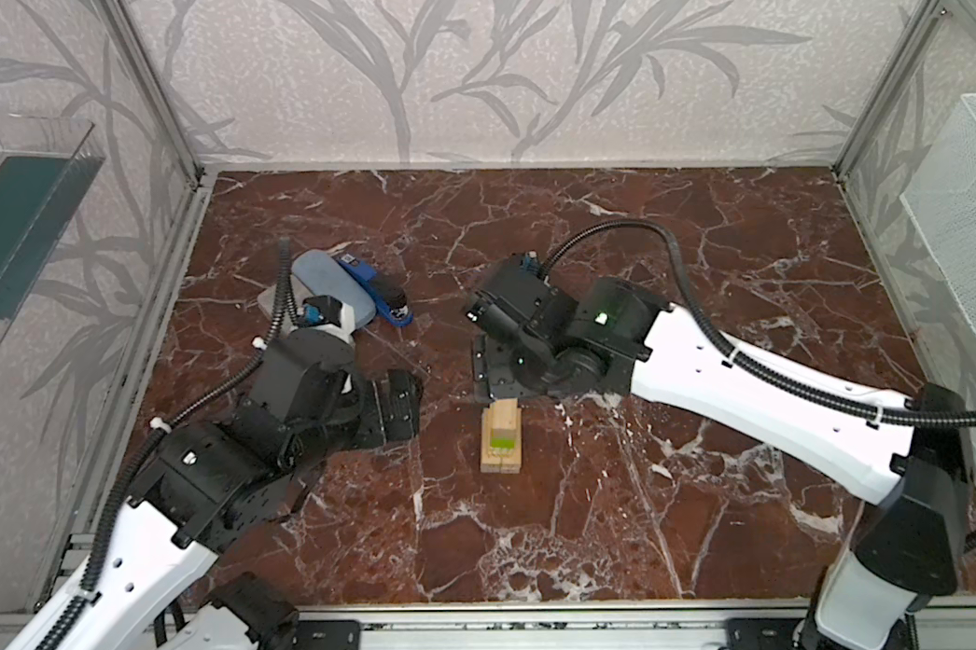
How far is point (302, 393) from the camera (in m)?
0.515
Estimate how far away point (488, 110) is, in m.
1.190
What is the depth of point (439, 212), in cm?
118.0
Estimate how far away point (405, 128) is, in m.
1.225
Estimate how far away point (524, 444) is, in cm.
90.1
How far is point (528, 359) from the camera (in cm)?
62.5
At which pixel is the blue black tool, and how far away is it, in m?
(389, 299), 1.012 m
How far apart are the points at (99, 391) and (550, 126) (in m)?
0.830
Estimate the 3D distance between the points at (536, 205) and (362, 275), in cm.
33.2
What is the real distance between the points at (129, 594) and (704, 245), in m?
0.933
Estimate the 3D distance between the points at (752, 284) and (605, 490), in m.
0.418
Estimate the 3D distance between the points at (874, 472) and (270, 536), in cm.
68.8
